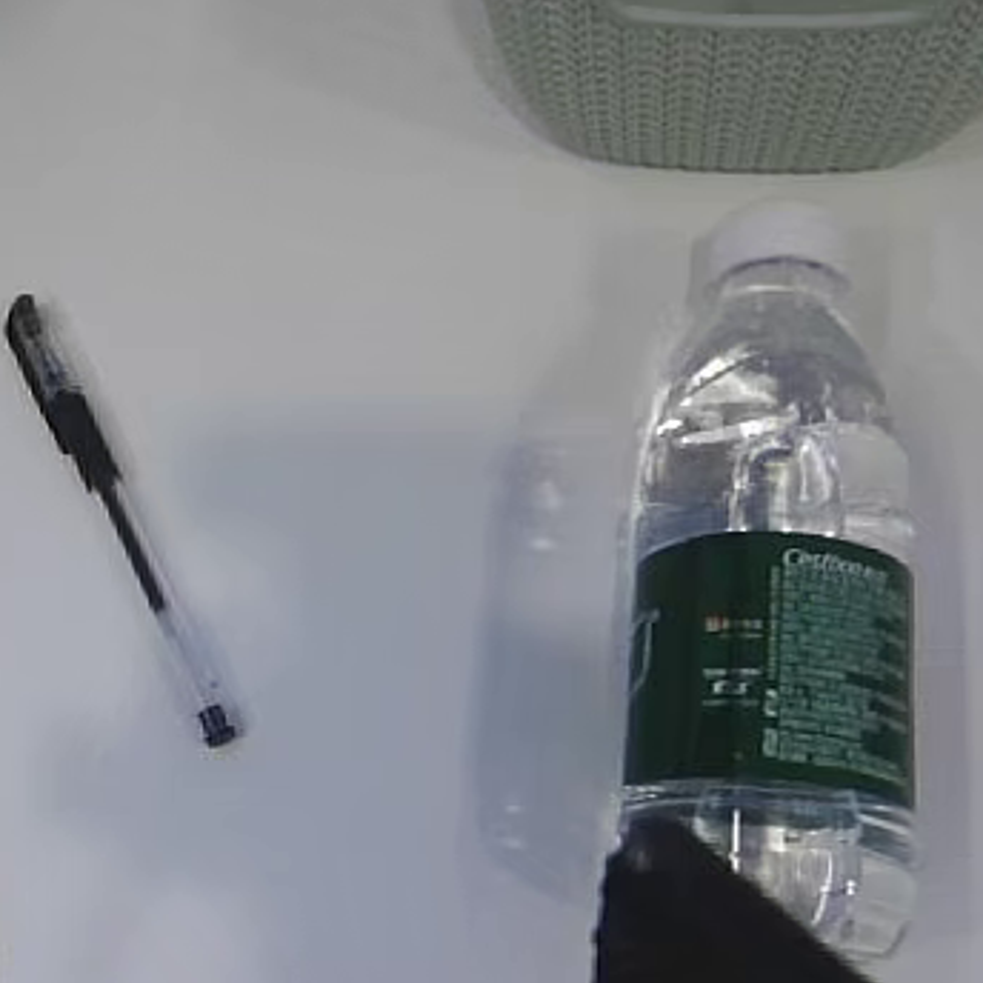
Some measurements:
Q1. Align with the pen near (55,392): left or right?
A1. The pen near (55,392)? left.

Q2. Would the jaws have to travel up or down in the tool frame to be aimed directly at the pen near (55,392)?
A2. Move down.

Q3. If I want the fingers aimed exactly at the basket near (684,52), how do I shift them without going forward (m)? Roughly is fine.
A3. Approximately 0.10 m right and 0.05 m up.

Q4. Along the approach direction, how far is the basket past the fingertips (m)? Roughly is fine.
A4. About 0.26 m, forward only.

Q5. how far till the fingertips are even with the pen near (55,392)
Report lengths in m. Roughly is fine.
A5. About 0.29 m along the axis.

